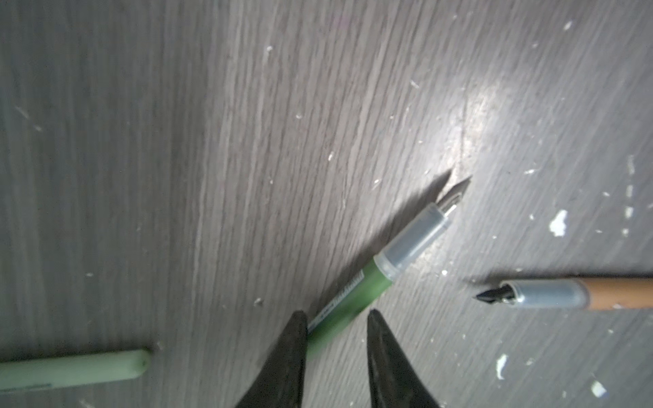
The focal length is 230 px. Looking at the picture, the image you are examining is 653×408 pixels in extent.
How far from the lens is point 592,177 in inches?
3.51

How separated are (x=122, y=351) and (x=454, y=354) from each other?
0.162 metres

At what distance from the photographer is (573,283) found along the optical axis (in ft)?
0.312

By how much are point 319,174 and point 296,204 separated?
15 mm

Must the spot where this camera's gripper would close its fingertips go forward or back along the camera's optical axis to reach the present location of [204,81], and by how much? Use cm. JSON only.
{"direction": "back", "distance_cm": 1.8}

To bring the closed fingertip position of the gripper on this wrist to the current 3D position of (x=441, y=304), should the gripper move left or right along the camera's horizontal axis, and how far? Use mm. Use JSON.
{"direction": "right", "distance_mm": 50}

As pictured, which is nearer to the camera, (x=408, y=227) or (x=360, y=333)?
(x=408, y=227)

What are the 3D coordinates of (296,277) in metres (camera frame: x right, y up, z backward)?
(-0.017, -0.034, -0.099)

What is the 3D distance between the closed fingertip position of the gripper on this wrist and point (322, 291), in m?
0.014

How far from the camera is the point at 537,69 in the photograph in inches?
3.06

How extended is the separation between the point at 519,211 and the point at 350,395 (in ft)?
0.387

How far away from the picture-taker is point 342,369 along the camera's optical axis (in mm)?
115

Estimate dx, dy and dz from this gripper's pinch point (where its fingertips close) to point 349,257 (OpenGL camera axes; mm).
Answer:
(7, 26, -3)

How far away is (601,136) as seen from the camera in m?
0.085

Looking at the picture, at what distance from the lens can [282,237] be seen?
93 millimetres

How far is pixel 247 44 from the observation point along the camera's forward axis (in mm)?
73

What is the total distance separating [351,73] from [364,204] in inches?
1.75

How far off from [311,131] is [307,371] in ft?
0.361

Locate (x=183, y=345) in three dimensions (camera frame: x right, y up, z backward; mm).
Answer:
(-72, -67, -108)

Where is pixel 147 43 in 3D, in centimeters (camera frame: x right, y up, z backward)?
(-6.0, 4.5, -7.3)

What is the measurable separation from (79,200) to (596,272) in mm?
218

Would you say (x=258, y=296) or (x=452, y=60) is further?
(x=258, y=296)

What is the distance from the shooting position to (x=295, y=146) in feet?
0.273

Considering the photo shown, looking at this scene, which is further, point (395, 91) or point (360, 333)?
point (360, 333)

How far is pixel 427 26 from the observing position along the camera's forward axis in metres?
0.073
